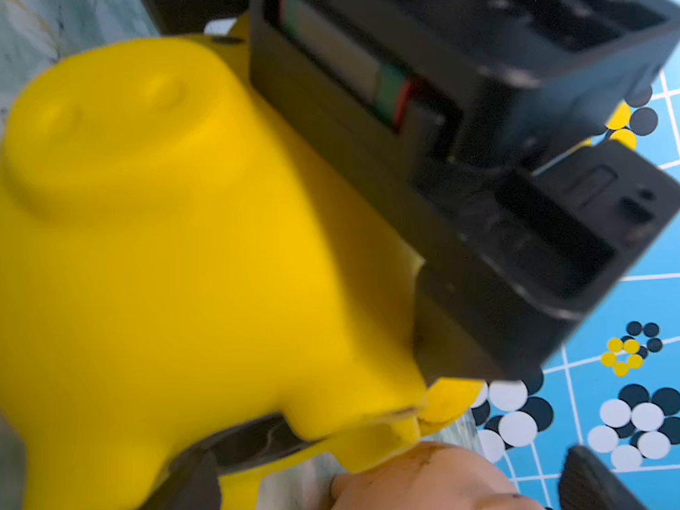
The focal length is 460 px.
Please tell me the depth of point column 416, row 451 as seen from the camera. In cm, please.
20.4

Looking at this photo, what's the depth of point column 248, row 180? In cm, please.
7.9

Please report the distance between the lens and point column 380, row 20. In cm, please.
6.0

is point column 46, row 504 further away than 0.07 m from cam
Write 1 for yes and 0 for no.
1

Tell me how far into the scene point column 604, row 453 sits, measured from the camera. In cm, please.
66.5

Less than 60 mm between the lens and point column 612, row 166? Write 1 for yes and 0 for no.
0

